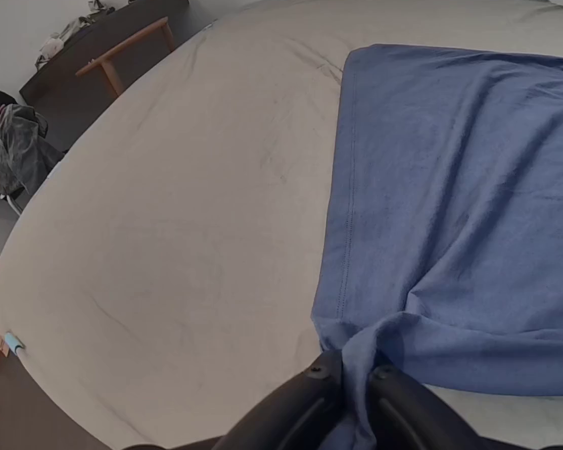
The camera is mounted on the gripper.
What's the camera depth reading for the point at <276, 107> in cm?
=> 35.4 centimeters.
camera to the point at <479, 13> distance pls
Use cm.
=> 47.9 centimeters.
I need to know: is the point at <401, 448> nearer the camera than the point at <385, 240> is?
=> Yep.
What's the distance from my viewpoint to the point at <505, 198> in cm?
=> 17.6 centimeters.
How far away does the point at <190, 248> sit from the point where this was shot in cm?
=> 25.2 centimeters.
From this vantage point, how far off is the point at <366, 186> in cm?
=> 23.1 centimeters.
